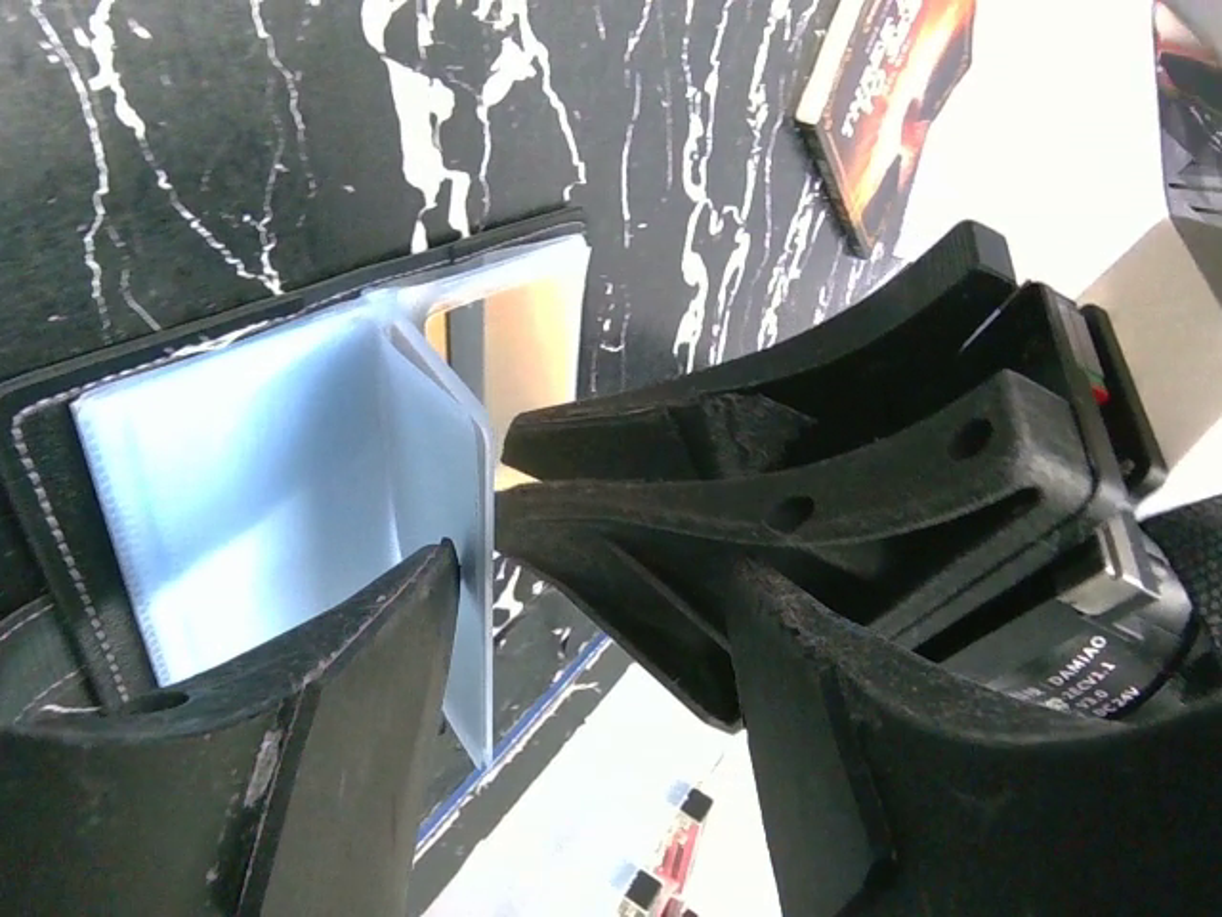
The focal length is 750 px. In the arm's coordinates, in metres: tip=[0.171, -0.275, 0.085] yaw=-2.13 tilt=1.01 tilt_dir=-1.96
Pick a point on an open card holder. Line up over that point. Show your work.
Open card holder: at (270, 497)
Going straight down, the gripper lands at: (404, 468)
Gap right in the picture ≈ -0.027 m
Gap up in the picture ≈ 0.007 m (as if seen from straight overhead; perspective puts the point's pixel below the landing spot)
Picture right, in the arm's axes = (cos(yaw), sin(yaw)) = (cos(-2.13), sin(-2.13)) = (-0.531, -0.848)
Picture up, in the arm's axes = (-sin(yaw), cos(yaw)) = (0.848, -0.531)
Move = gap right × picture right + gap up × picture up = -0.027 × (-0.531, -0.848) + 0.007 × (0.848, -0.531) = (0.020, 0.019) m
Goal = tip + move = (0.171, -0.275) + (0.020, 0.019) = (0.191, -0.256) m
Length of the move = √(0.020² + 0.019²) = 0.028 m
Lined up before the move (within 0.02 m)? 0.028 ≥ 0.02, so no
